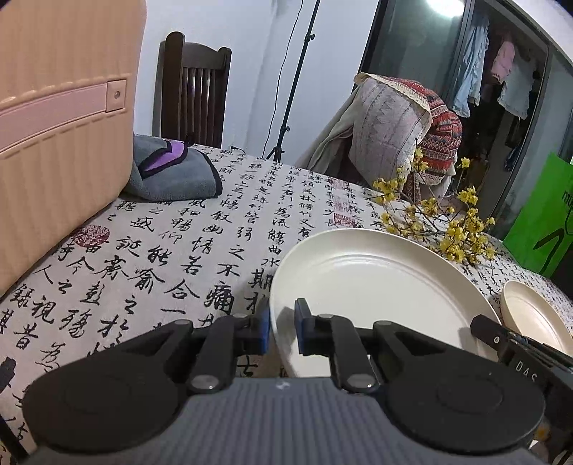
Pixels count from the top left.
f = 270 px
The distance between the camera and the calligraphy-print tablecloth at <162, 250> comes out to 0.230 metres.
The spot at <217, 357> sits 0.071 metres from the camera.
The calligraphy-print tablecloth at <162, 250> lies at a distance from the spot at <296, 307> of about 0.155 metres.
In camera coordinates, the spot at <348, 392> has a depth of 0.057 metres.
As the crow flies, the spot at <348, 392> to the spot at <412, 109> is 0.975 metres.
